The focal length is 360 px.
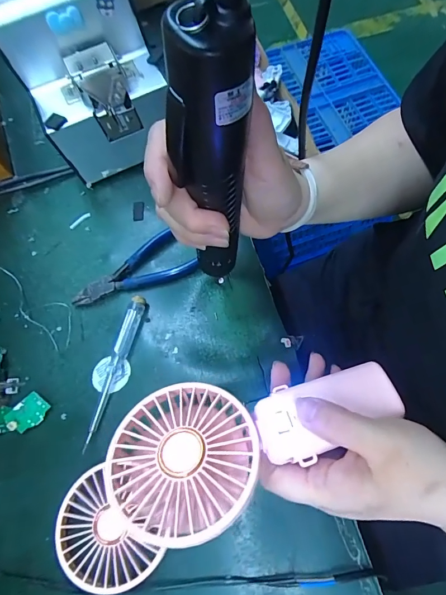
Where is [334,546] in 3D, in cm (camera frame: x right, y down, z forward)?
(8.8, 19.3, 27.0)

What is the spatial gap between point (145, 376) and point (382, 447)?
21.3 centimetres

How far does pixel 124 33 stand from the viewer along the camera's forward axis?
354 mm

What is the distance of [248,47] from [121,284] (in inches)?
10.29

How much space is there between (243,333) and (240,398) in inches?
2.38

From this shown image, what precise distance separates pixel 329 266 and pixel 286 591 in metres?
0.384

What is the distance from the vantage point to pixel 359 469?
20.3 cm

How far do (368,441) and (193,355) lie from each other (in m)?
0.182

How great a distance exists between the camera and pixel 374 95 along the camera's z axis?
86.8cm

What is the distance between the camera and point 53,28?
33.1cm

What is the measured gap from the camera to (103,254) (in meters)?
0.392

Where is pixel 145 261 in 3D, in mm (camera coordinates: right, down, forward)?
(-77, -37, 380)

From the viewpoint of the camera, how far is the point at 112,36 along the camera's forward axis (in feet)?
1.152

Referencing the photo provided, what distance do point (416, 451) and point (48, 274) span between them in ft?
1.189

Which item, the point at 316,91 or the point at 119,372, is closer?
the point at 119,372

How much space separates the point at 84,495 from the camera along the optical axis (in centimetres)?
29.8

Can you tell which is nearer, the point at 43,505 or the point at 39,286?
the point at 43,505

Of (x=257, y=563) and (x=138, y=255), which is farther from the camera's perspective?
(x=138, y=255)

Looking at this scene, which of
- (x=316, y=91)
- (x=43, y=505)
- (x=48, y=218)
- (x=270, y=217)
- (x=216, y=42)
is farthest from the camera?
(x=316, y=91)

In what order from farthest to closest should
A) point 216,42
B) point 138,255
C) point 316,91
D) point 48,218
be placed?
point 316,91, point 48,218, point 138,255, point 216,42

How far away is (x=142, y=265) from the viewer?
37.9 cm

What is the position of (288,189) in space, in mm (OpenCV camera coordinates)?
(46, -73, 239)

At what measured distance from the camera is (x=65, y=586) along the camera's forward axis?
284mm
